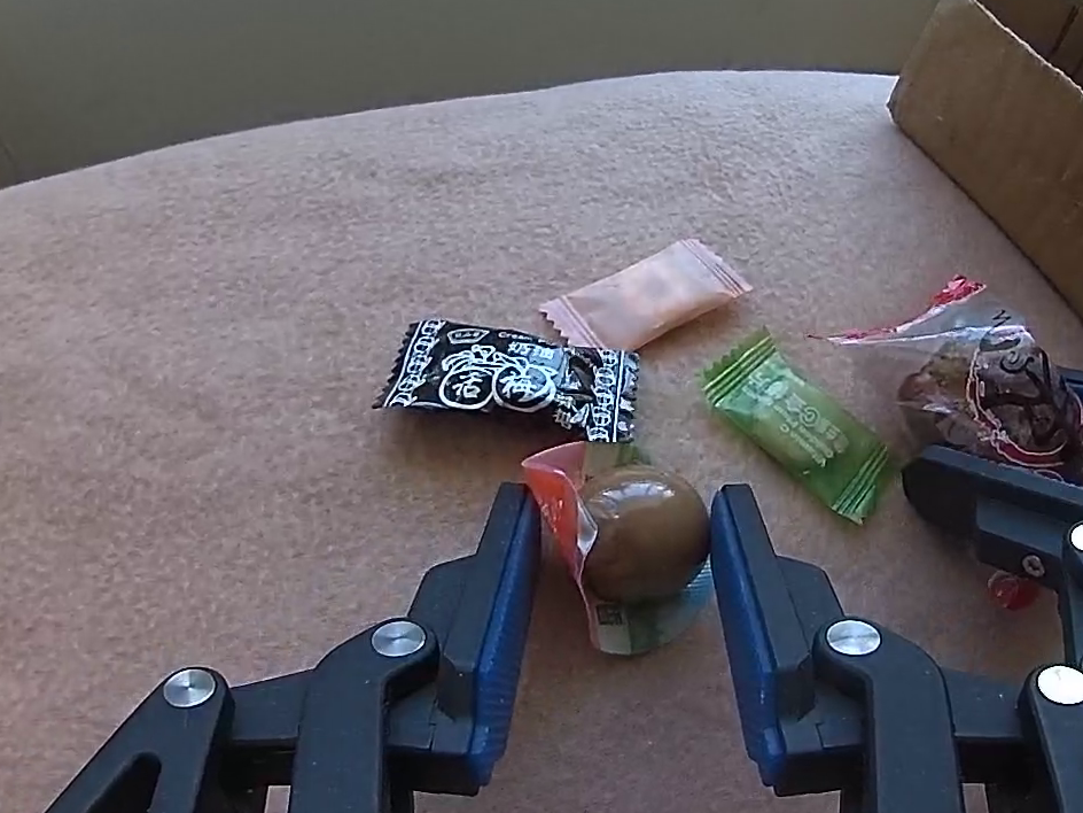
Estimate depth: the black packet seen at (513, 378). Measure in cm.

About 13.9 cm

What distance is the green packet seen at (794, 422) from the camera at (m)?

About 0.151 m

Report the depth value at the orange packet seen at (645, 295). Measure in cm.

About 16.7 cm

